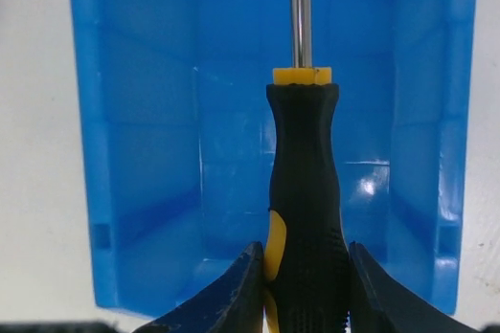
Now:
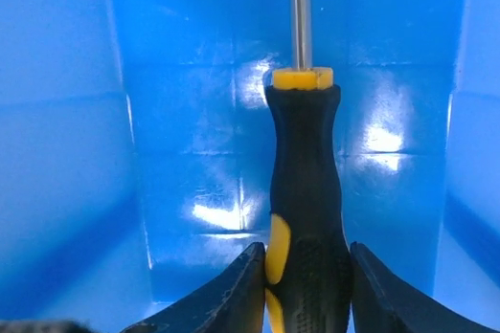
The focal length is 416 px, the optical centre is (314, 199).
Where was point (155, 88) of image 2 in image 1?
[215, 123]
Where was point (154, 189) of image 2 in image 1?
[210, 184]
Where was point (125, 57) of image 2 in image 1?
[200, 105]
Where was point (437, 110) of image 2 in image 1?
[383, 137]
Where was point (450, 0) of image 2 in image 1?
[387, 73]
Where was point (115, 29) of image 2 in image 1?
[195, 89]
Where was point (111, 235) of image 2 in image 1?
[186, 206]
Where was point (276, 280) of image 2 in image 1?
moved
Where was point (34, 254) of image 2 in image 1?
[158, 199]
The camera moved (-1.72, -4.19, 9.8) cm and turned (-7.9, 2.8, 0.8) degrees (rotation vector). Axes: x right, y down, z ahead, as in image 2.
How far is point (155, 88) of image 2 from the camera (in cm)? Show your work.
Match in image 1: (215, 123)
Lens distortion: small
Without the rotation = (215, 123) rotated by (7.9, -2.8, -0.8) degrees = (188, 62)
Disparity in x = 188 - 155 = 33 px
Pixels from centre = 188 - 314 = -126 px
Depth = (focal length · move right - pixels from centre · move ahead) / disparity = (416 · (-1.72) - (-126) · 9.8) / 33 = (-715.52 - (-1234.8)) / 33 = 519.28 / 33 = 15.7 cm
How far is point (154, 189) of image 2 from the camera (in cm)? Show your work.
Match in image 1: (210, 184)
Lens distortion: small
Without the rotation = (210, 184) rotated by (7.9, -2.8, -0.8) degrees = (186, 127)
Disparity in y = 127 - 189 = -62 px
Pixels from centre = 127 - 199 = -72 px
Depth = (focal length · move down - pixels from centre · move ahead) / disparity = (416 · (-4.19) - (-72) · 9.8) / (-62) = (-1743.04 - (-705.6)) / (-62) = -1037.44 / (-62) = 16.7 cm
